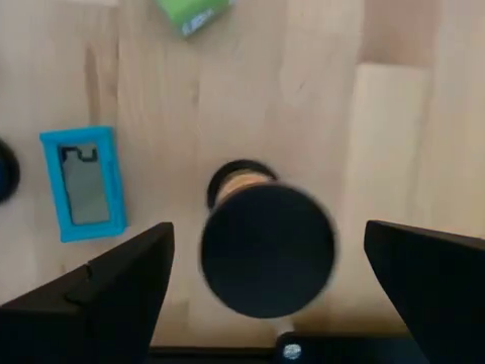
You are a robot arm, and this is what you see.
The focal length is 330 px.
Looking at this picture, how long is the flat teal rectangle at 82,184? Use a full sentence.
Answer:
From one end to the other, the flat teal rectangle at 82,184 is roughly 0.06 m.
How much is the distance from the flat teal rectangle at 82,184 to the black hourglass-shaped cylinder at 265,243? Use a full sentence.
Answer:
From the flat teal rectangle at 82,184 to the black hourglass-shaped cylinder at 265,243 it is 0.13 m.
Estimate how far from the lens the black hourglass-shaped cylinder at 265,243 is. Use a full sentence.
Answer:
Looking through the camera, the black hourglass-shaped cylinder at 265,243 is about 0.10 m away.
